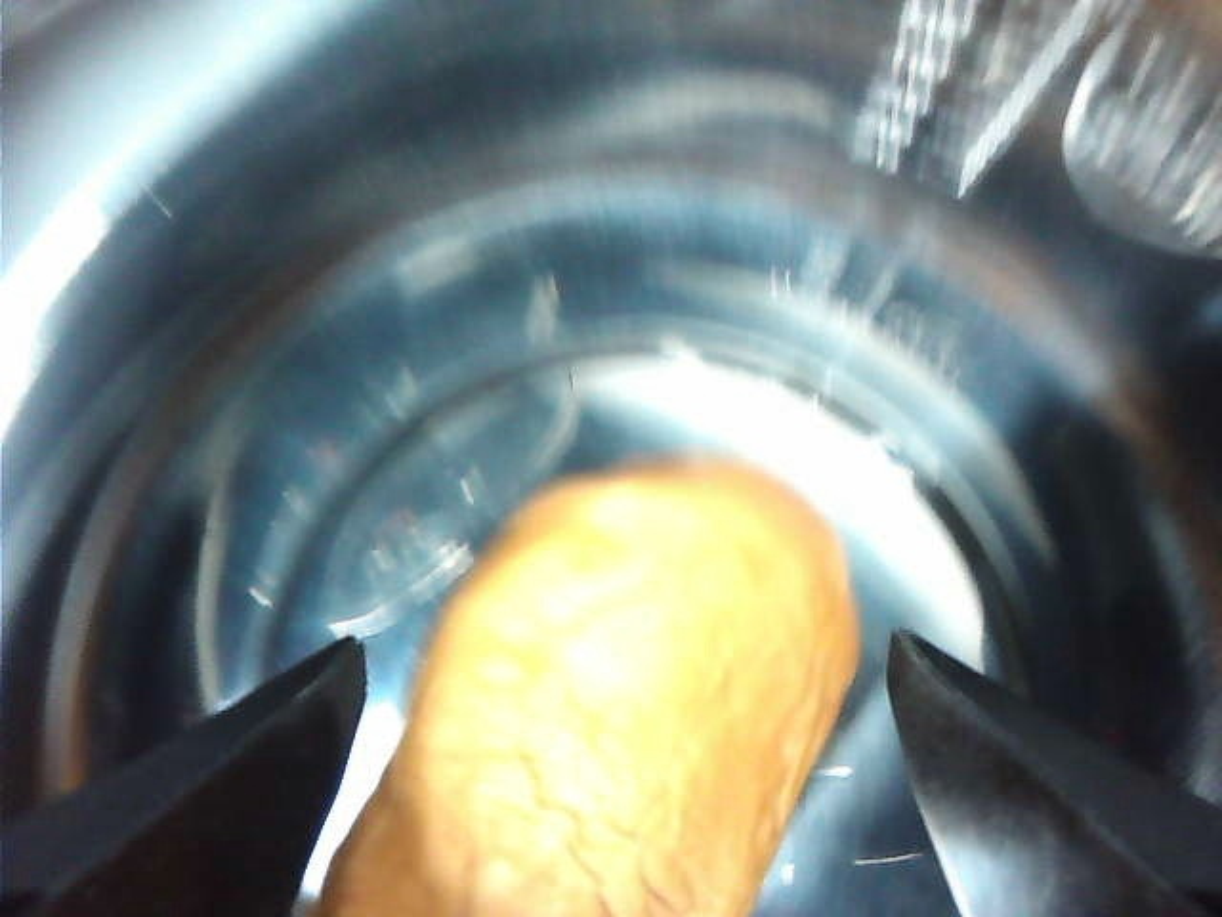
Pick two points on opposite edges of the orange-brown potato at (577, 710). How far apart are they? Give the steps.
True span ≈ 4.2 cm
Edges: (430, 646), (794, 805)
Span in pixels = √((794 − 430)² + (805 − 646)²) = 397 px
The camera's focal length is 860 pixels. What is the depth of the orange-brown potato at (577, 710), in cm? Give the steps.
Distance = focal length × true span / span in pixels = 860 × 4.2 / 397 = 9.1 cm
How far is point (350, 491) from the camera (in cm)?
16.4
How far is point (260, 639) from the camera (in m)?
0.160
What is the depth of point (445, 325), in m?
0.153
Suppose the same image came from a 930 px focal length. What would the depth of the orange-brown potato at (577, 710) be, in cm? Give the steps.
Distance = focal length × true span / span in pixels = 930 × 4.2 / 397 = 9.8 cm
